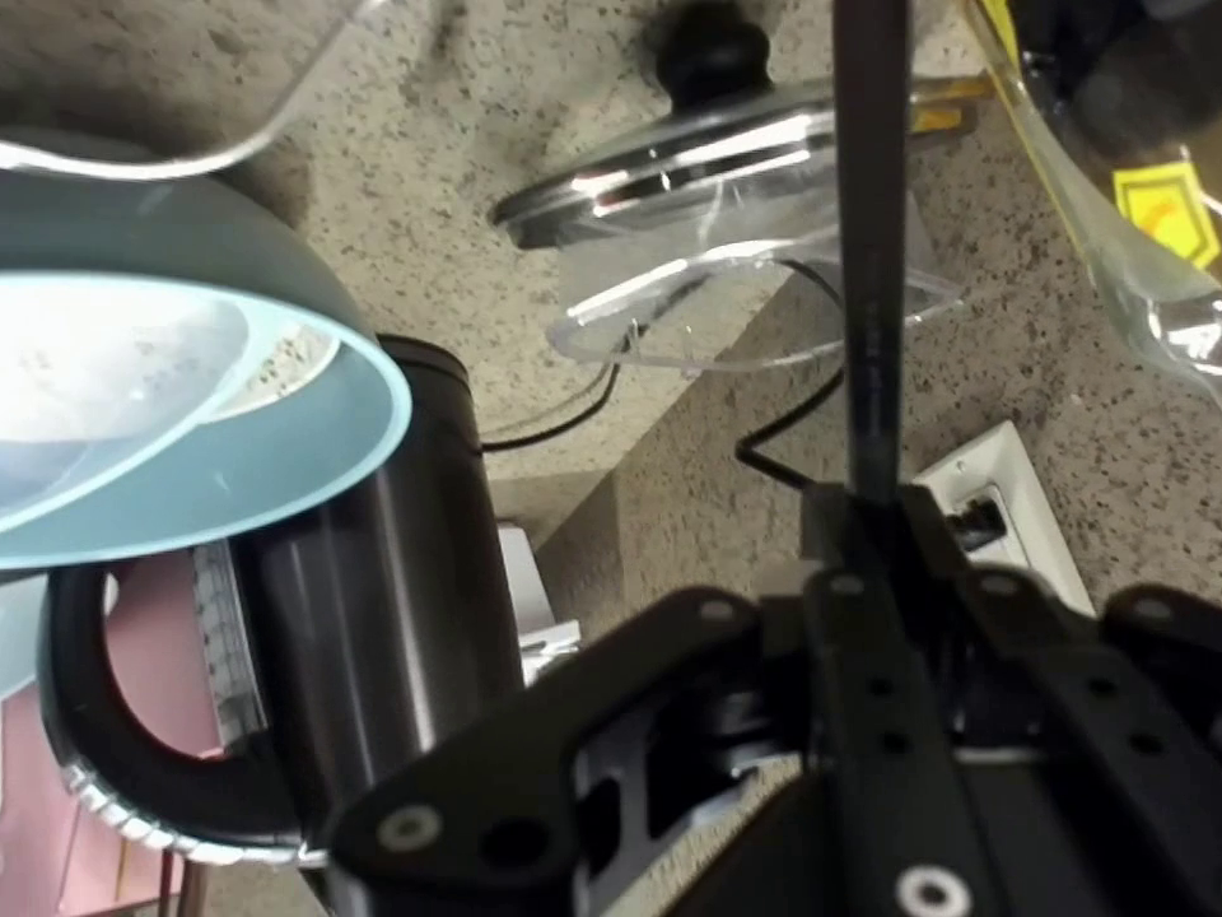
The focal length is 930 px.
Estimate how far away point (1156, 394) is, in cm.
36.6
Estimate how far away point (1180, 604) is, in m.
0.121
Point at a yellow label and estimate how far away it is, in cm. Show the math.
Position in the image: (1167, 214)
Edges: (1153, 165), (1175, 255)
Span in pixels = sqrt((1175 - 1153)^2 + (255 - 165)^2) = 93 px
Real span: about 2.0 cm
Distance = focal length * real span / span in pixels = 930 * 2.0 / 93 = 20.0 cm
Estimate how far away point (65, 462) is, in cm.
38.1
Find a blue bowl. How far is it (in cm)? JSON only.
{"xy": [280, 470], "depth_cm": 40.7}
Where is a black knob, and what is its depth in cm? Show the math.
Position in the image: (713, 59)
Edges: (655, 64), (768, 40)
Span in pixels = sqrt((768 - 655)^2 + (64 - 40)^2) = 116 px
Real span: about 4.2 cm
Distance = focal length * real span / span in pixels = 930 * 4.2 / 116 = 33.7 cm
